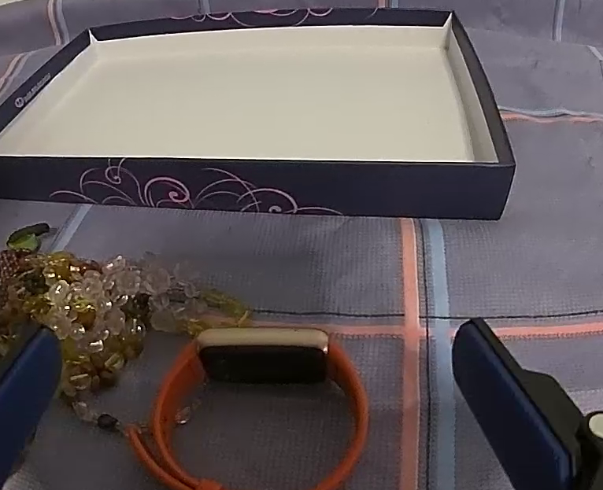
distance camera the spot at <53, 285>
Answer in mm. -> 183
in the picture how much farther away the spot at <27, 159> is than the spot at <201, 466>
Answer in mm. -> 75
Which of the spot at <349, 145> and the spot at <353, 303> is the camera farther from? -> spot at <349, 145>
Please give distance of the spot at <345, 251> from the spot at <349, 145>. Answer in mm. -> 76
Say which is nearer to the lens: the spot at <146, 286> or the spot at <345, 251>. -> spot at <146, 286>
